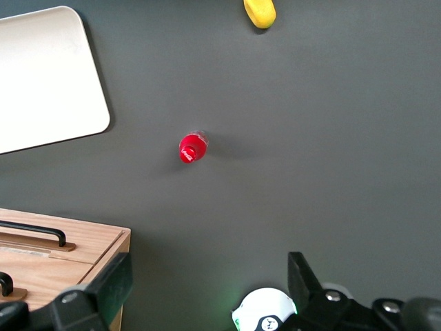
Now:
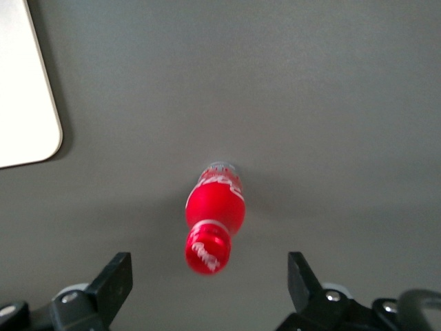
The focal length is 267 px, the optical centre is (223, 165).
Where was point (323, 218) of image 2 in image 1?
[252, 158]
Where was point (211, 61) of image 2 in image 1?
[187, 76]
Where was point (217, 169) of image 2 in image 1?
[194, 132]
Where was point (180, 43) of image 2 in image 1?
[171, 67]
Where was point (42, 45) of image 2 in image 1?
[98, 70]
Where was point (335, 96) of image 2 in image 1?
[253, 92]
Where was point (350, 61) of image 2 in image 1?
[260, 73]
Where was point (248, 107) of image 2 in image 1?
[208, 99]
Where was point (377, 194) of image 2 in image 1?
[279, 143]
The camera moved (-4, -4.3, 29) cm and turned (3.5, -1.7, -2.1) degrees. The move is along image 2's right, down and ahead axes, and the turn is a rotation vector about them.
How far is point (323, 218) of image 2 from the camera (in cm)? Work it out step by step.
In image 1: (252, 158)
Lens distortion: small
Without the rotation = (252, 158) rotated by (-3.5, 1.7, 2.1) degrees = (260, 176)
Shift in x = 260 - 323 = -63 px
Pixels from centre = 260 - 223 = 37 px
Depth = (focal length × move right - pixels from centre × move ahead) / shift = (267 × (-4) - 37 × 29) / (-63) = (-1068 - 1073) / (-63) = -2141 / (-63) = 34.0 cm
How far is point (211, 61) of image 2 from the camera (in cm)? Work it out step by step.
In image 1: (187, 76)
Lens distortion: small
Without the rotation = (187, 76) rotated by (-3.5, 1.7, 2.1) degrees = (199, 93)
Shift in y = 93 - 61 = 32 px
Pixels from centre = 93 - 165 = -72 px
Depth = (focal length × move down - pixels from centre × move ahead) / shift = (267 × (-4.3) - (-72) × 29) / 32 = (-1148.1 - (-2088)) / 32 = 939.9 / 32 = 29.4 cm
